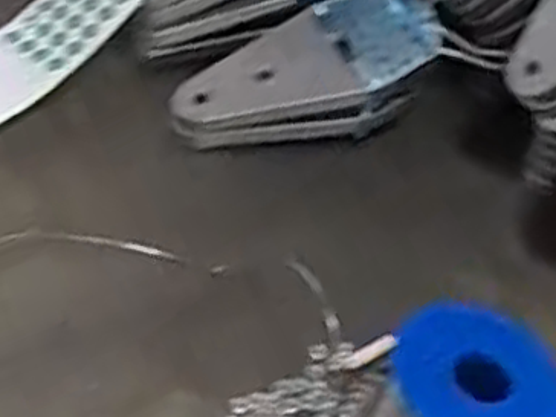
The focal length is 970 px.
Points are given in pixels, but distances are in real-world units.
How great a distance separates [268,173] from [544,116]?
0.483ft

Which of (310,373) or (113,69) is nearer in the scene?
(310,373)

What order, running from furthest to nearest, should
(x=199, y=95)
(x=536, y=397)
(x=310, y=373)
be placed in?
1. (x=199, y=95)
2. (x=310, y=373)
3. (x=536, y=397)

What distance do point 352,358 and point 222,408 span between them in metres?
0.066

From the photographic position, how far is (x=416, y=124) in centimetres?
59.6

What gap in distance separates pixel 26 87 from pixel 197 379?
7.05 inches

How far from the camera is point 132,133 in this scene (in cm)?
51.6

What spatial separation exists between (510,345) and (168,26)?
25.2 cm

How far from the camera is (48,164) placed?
48.6 centimetres

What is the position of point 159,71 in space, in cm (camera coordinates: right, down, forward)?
(-6.5, -7.6, 52.7)

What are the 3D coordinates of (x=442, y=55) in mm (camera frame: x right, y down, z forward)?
(86, -80, 514)

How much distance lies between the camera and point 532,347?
1.274 feet

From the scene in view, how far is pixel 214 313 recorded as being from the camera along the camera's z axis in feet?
1.425

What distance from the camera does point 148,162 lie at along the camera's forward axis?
518mm

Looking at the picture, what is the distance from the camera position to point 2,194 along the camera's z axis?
1.539 feet

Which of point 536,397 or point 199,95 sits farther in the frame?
point 199,95

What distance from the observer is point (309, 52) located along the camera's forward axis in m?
0.515

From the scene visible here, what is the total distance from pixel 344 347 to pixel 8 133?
195 mm

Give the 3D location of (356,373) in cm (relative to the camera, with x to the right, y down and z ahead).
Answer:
(3.4, 7.2, 43.8)

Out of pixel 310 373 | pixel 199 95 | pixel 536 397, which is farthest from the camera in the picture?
pixel 199 95

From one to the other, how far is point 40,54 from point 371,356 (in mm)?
231

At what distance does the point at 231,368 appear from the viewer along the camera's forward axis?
41.8cm

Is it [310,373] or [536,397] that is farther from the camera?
[310,373]
